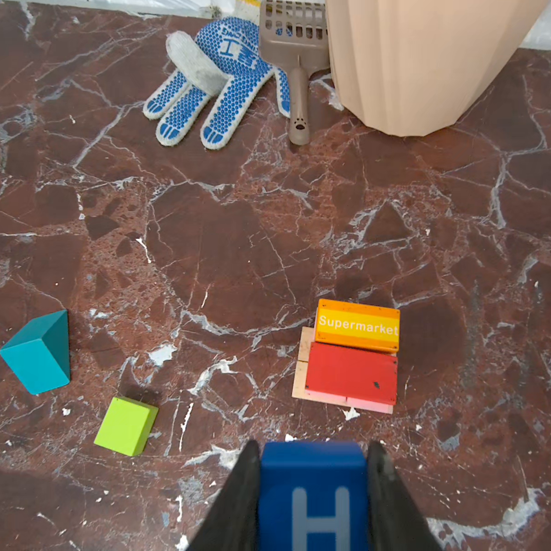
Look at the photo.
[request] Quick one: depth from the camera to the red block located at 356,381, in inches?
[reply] Approx. 8 in.
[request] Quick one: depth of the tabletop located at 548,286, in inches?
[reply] Approx. 11 in.
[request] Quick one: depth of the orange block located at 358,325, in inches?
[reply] Approx. 8 in.
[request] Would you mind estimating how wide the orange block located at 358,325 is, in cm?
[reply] Approx. 3 cm.
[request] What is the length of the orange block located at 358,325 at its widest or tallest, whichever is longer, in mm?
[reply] Approx. 58 mm.
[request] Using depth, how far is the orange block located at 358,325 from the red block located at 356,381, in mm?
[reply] Approx. 35 mm.
